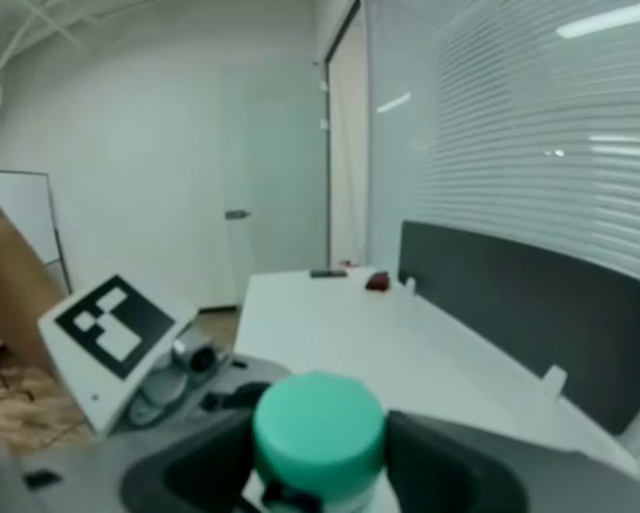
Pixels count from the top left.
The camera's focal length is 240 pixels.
<question>Distance of the lid located at (x=316, y=435) relative to pixel (x=285, y=202)? Answer in a sentence.</question>
<answer>A straight line from pixel (x=285, y=202) to the lid located at (x=316, y=435) would be 210.3 cm long.</answer>
<question>I want to know how far the lid located at (x=316, y=435) is from the camera. Answer in a sentence.</question>
<answer>The distance from the camera to the lid located at (x=316, y=435) comes out to 6.9 cm.</answer>
<question>Camera distance of pixel (x=360, y=134)? Answer in a sentence.</question>
<answer>The estimated depth of pixel (x=360, y=134) from the camera is 215.5 cm.</answer>
<question>Camera-to-pixel (x=235, y=205) range? Tell me briefly.</question>
<answer>From the lens, pixel (x=235, y=205) is about 202.3 cm away.</answer>
<question>Checking: how far is pixel (x=271, y=444) from my camera right now? Tell me briefly.</question>
<answer>The z-distance from the camera to pixel (x=271, y=444) is 6.5 cm.</answer>
<question>Pixel (x=360, y=134) to pixel (x=481, y=125), how far? Tell me briefly.</question>
<answer>The distance separating pixel (x=360, y=134) and pixel (x=481, y=125) is roughly 182.1 cm.</answer>
<question>What distance is there between pixel (x=233, y=494) and pixel (x=235, y=205)? Answer in a sentence.</question>
<answer>Measured in 3D, the distance from pixel (x=233, y=494) to pixel (x=235, y=205) is 215.9 cm.</answer>
<question>What distance separates pixel (x=238, y=413) from the camera? Tell me briefly.</question>
<answer>Looking through the camera, pixel (x=238, y=413) is about 7.5 cm away.</answer>
